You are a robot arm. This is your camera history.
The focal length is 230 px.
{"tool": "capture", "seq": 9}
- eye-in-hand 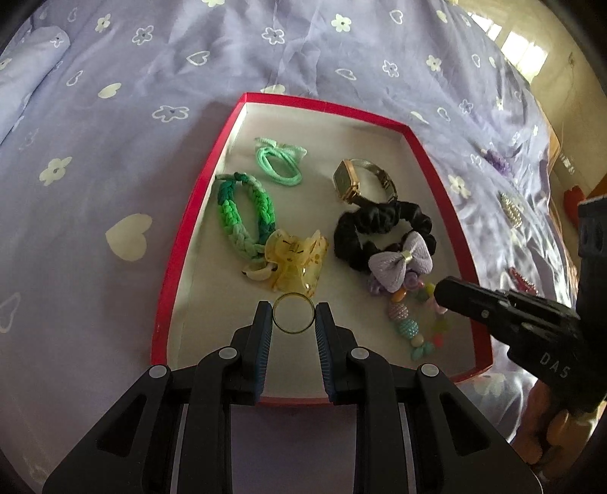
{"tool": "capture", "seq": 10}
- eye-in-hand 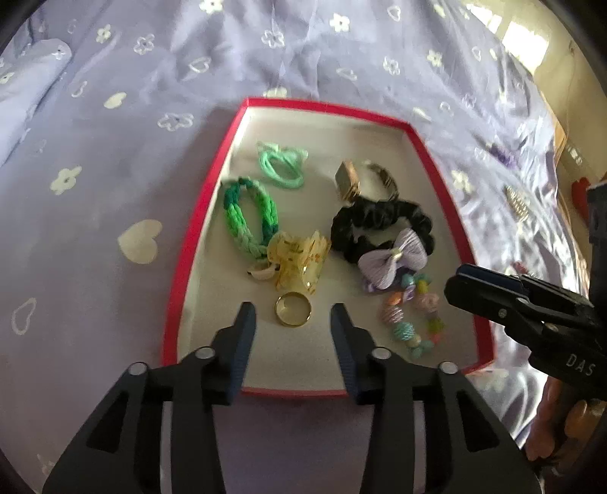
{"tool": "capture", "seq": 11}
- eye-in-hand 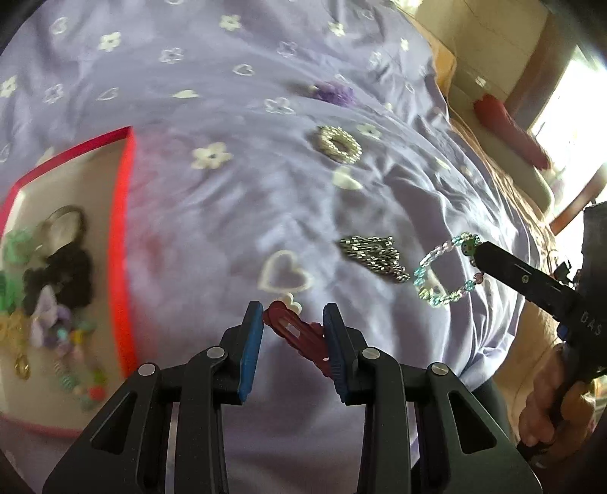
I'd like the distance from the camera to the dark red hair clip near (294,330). ~12.0 cm.
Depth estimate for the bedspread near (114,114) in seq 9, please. ~17.8 cm.
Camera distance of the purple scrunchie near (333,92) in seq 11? ~32.9 cm.
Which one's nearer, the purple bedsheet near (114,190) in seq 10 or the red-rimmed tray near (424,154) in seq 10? The purple bedsheet.
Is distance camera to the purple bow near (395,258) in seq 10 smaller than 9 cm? No.
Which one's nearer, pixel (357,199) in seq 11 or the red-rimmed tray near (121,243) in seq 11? The red-rimmed tray near (121,243) in seq 11.
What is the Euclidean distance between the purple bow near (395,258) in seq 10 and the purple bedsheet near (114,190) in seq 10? ~23.1 cm.
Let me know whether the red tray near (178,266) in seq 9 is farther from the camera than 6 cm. Yes.
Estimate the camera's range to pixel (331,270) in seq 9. ~15.3 cm.
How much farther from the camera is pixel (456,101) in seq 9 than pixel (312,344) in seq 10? 24.9 cm.
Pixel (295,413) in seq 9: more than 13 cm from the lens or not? No.
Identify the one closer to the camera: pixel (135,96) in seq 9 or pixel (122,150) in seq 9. Pixel (122,150) in seq 9.
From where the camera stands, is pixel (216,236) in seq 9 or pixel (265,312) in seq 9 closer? Pixel (265,312) in seq 9.
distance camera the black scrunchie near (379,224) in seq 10 ~16.2 cm.
